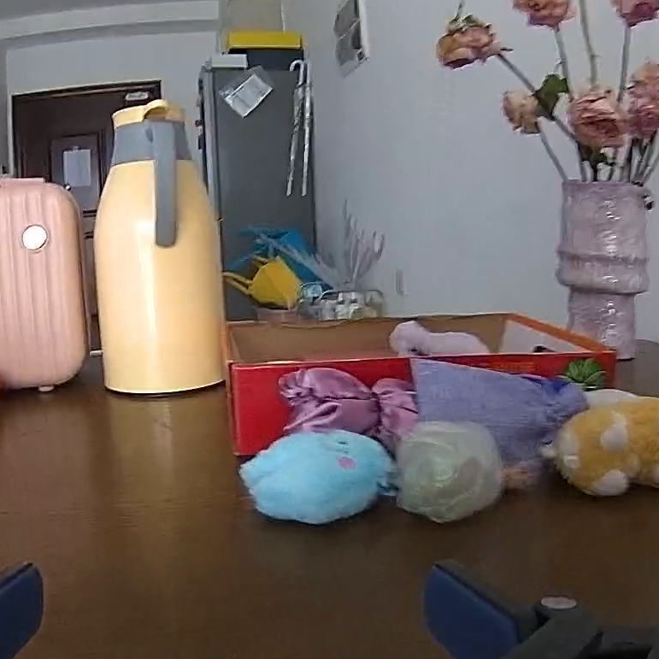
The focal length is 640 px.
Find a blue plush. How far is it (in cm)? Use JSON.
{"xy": [314, 476], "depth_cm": 35.0}
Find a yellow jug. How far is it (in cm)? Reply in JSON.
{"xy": [160, 267], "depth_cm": 62.1}
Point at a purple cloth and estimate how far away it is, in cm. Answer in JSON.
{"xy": [493, 399], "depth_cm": 39.7}
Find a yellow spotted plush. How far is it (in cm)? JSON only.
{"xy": [626, 444], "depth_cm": 34.2}
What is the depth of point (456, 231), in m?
1.623
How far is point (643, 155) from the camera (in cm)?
64.2
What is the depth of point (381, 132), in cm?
209.5
